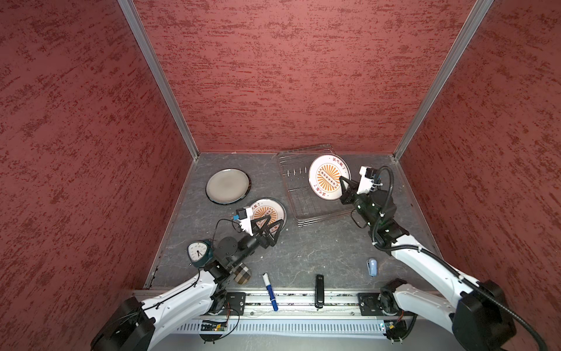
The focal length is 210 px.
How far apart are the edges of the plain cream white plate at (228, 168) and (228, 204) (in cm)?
20.5
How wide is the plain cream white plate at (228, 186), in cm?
22.1
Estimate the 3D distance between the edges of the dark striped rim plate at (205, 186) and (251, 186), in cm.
22.3
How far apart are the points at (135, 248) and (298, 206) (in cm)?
66.9
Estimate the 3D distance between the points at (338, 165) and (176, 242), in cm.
74.7
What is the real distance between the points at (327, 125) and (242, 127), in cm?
45.5
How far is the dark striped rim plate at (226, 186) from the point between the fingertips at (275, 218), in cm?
41.2
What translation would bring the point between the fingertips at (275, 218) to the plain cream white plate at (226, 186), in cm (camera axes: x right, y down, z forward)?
-26.1, -9.5, 30.4
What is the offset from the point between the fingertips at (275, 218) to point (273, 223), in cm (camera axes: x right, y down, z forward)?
-0.2, 0.3, -6.5
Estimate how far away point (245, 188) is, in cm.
105.5
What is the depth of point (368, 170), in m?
0.669
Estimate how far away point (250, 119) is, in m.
1.097
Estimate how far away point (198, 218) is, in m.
0.975
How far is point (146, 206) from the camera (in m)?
0.846
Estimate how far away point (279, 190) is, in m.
1.081
